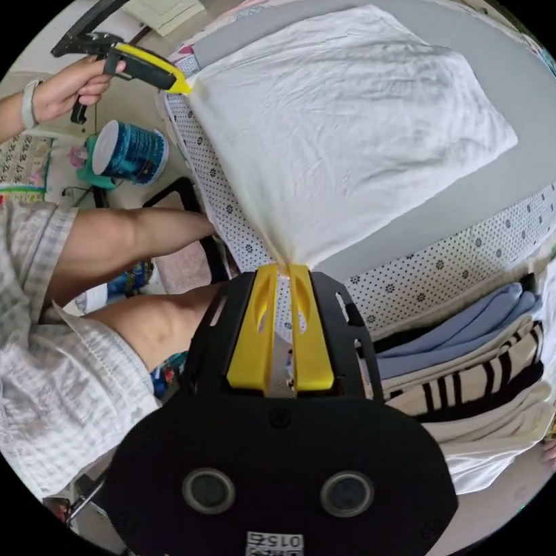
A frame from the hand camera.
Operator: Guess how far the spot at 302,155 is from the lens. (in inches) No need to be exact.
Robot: Approximately 9 in.
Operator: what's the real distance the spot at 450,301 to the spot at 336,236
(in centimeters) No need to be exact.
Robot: Estimated: 23 cm.
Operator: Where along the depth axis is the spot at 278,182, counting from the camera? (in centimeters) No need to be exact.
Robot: I'd say 26 cm.
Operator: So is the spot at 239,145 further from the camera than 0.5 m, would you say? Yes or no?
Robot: No.
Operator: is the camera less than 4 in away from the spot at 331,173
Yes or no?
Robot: No.
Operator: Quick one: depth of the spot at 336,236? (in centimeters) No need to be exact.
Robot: The depth is 25 cm.
